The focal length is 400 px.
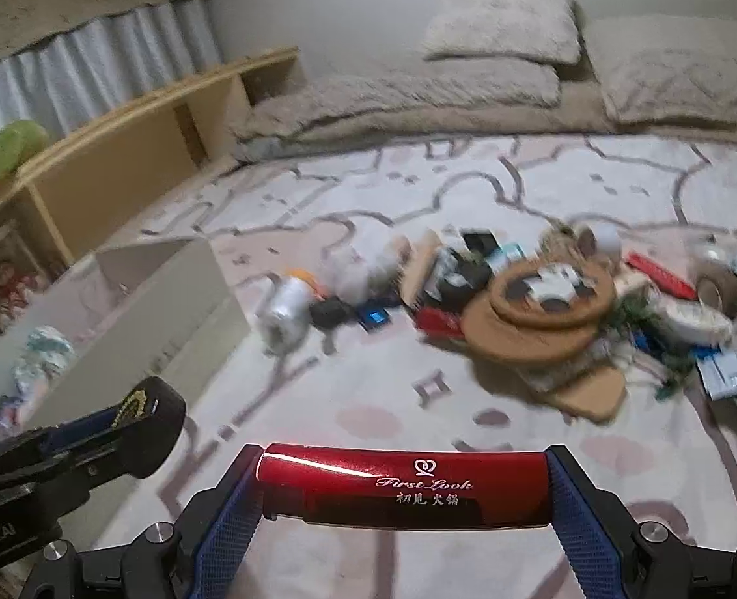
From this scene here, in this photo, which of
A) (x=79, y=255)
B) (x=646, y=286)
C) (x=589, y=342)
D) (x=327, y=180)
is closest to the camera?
(x=589, y=342)

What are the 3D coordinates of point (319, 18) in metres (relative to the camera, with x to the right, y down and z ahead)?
(-0.191, -0.982, 1.144)

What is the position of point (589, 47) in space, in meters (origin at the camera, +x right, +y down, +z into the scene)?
(0.526, -0.659, 0.753)

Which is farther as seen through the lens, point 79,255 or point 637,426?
point 79,255

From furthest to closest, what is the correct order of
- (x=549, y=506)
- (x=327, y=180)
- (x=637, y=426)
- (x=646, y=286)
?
1. (x=327, y=180)
2. (x=646, y=286)
3. (x=637, y=426)
4. (x=549, y=506)

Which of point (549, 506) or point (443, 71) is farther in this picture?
point (443, 71)

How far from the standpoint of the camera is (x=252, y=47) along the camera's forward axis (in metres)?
1.290

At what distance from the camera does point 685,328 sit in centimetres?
22.5

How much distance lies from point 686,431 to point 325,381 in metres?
0.273

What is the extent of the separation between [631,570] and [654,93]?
875 mm

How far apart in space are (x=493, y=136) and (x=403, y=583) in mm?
751

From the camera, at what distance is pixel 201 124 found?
117.7cm

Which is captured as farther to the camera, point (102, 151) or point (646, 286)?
point (102, 151)

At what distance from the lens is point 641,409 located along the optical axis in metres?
0.208

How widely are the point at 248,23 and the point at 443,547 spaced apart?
5.475 feet

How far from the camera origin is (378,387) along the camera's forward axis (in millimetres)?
300

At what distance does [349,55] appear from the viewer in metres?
1.208

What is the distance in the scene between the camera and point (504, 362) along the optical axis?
240mm

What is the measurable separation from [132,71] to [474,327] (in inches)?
53.62

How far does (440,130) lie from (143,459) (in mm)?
837

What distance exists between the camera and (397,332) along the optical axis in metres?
0.349

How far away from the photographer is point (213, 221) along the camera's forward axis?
763mm

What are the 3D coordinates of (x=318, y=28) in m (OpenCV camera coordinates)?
(-0.195, -0.954, 1.174)
